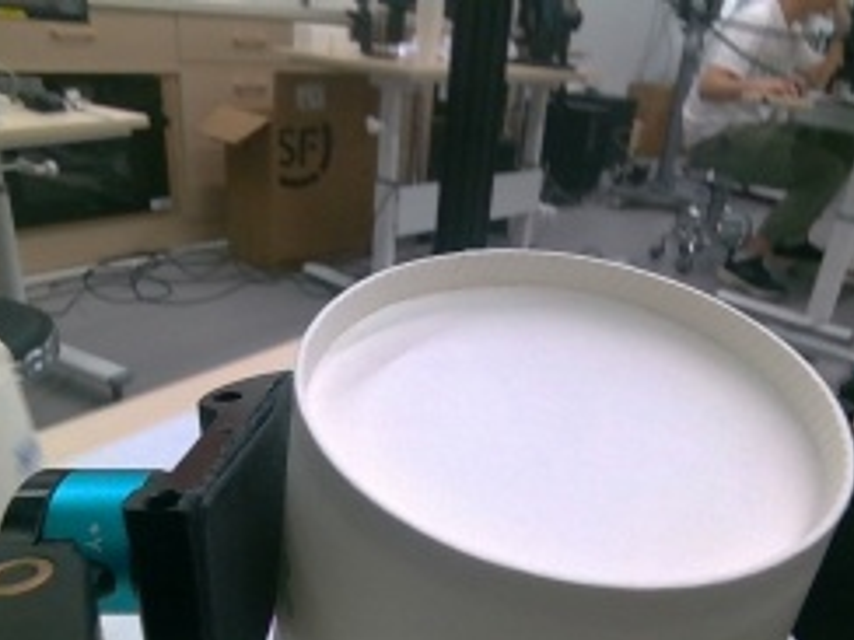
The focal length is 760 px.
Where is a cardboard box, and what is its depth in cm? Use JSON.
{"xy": [302, 148], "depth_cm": 253.1}
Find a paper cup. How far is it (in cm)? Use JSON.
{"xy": [477, 596], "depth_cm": 6.7}
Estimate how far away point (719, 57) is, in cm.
277.5
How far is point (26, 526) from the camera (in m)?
0.08
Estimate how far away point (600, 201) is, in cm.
424.2
